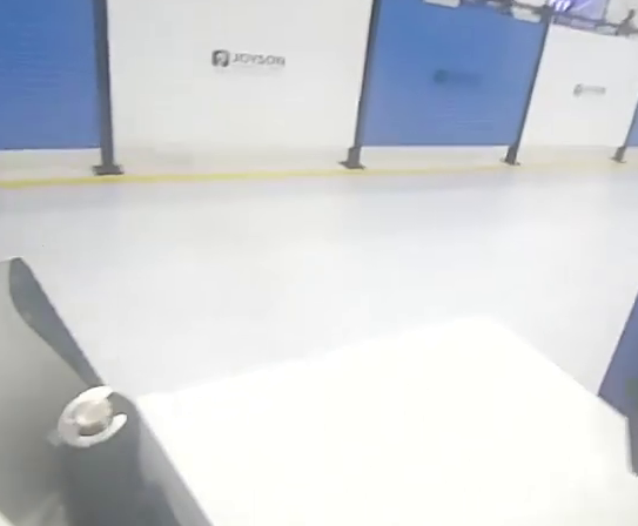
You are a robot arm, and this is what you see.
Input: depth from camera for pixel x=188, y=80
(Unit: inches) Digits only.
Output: 128.5
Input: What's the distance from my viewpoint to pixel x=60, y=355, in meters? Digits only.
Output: 0.085
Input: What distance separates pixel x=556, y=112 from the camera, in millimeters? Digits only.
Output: 4239
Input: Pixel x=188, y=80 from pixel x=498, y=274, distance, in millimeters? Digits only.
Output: 2007
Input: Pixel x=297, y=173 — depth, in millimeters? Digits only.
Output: 3648
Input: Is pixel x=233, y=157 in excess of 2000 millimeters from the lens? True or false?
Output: true
